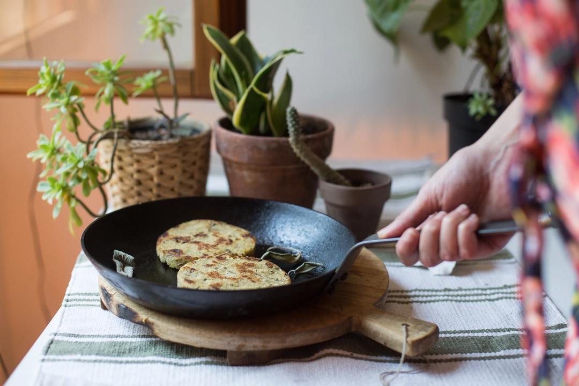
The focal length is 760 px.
Operator: Depth to the terracotta pot located at <273, 162>, please. Report lengths in mm.
Robot: 873 millimeters
Operator: hmm, the browned burger patty located at <230, 273> or the woven basket planter, which one is actually larger
Robot: the woven basket planter
Operator: ok so the browned burger patty located at <230, 273> and the woven basket planter, which one is further away from the camera in this shot
Robot: the woven basket planter
